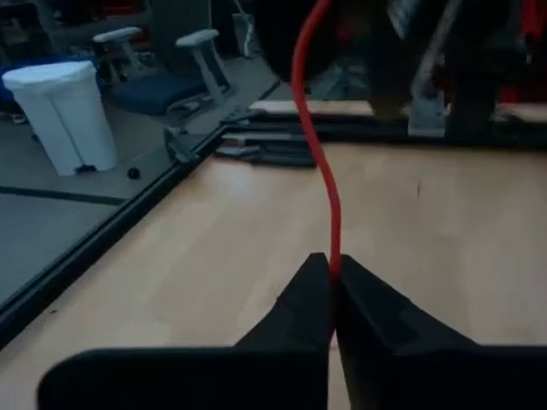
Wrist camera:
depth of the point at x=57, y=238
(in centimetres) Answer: Around 178.8 cm.
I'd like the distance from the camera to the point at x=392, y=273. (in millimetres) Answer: About 310 mm from the camera.
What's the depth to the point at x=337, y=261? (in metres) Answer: Around 0.097 m.
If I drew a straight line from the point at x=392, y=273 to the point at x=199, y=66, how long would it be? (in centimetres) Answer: It's about 170.8 cm.
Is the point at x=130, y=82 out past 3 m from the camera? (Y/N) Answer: N
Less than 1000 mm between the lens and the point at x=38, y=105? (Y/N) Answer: N
